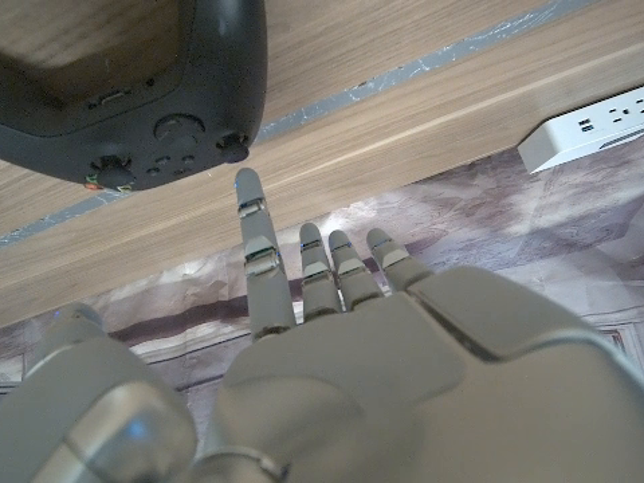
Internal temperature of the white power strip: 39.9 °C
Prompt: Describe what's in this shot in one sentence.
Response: A grey robotic hand with its fingers extended is next to a black game controller on a wood-grain surface, with a white power strip off to the right.

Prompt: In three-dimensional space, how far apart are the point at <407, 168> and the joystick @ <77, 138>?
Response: It comes to 38.4 cm.

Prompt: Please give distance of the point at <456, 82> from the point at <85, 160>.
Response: I get 28.1 cm.

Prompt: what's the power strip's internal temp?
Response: The power strip's internal temperature is 39.9 °C.

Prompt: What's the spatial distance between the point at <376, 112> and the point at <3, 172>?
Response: The distance is about 28.9 cm.

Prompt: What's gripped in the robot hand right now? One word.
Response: Nothing

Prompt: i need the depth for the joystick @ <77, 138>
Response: Its depth is about 12.6 cm.

